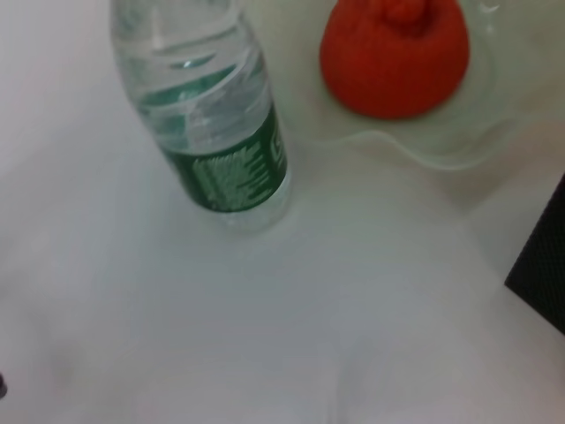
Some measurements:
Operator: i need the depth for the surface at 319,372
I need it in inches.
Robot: roughly 10.2 inches
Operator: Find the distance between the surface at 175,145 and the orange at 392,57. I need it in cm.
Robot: roughly 13.1 centimetres
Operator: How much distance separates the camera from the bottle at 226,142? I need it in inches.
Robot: roughly 9.2 inches
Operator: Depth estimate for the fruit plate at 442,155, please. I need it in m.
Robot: roughly 0.310 metres
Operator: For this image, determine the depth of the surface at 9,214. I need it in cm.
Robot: roughly 33.0 centimetres
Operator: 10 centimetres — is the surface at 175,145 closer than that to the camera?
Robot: nope
